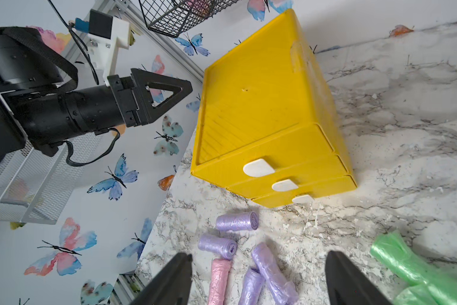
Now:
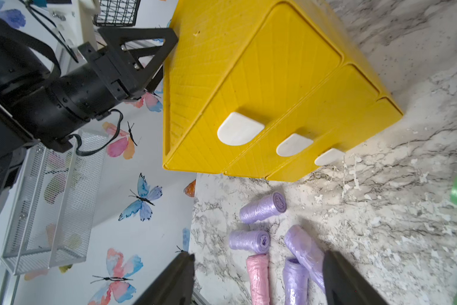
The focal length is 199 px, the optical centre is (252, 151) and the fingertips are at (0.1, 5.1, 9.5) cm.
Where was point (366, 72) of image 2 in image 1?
[343, 159]
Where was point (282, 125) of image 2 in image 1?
[283, 172]
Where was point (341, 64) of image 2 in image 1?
[331, 154]
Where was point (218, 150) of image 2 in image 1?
[235, 174]
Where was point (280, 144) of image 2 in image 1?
[277, 182]
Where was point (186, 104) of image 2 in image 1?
[224, 135]
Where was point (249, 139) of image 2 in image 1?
[261, 175]
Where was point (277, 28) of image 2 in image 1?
[307, 132]
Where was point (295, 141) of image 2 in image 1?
[287, 183]
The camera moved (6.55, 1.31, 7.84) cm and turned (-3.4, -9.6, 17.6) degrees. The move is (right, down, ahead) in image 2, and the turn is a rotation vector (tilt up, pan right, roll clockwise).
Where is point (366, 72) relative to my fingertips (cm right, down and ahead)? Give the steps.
Match in image 1: (343, 159)
Lens distortion: small, but non-square pixels can throw off triangulation
Depth ≈ 16.8 cm
Right of the camera ≈ 9.6 cm
Down from the camera ≈ -6.3 cm
Offset = (right, down, depth) − fingertips = (9.6, -6.3, 16.8) − (0.1, 5.1, 9.5) = (9.5, -11.4, 7.3) cm
Between the fingers? no
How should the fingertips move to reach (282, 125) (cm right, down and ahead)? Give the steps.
Match in image 1: (283, 172)
Lens distortion: small
Corrected for the turn = (283, 172) rotated by (3.4, 9.6, -17.6) degrees = (321, 145)
Parallax in x = 321 − 282 = 39 px
Pixels from centre = 321 − 252 = 69 px
Depth = (focal length × move right − pixels from centre × move ahead) ÷ parallax = (199 × 6.55 − 69 × 7.84) ÷ 39 = (1303.45 − 540.96) ÷ 39 = 762.49 ÷ 39 = 19.6 cm
Right of the camera ≈ 2.9 cm
Down from the camera ≈ -2.4 cm
Offset = (right, down, depth) − fingertips = (2.9, -2.4, 19.6) − (0.1, 5.1, 9.5) = (2.8, -7.5, 10.1) cm
Between the fingers? no
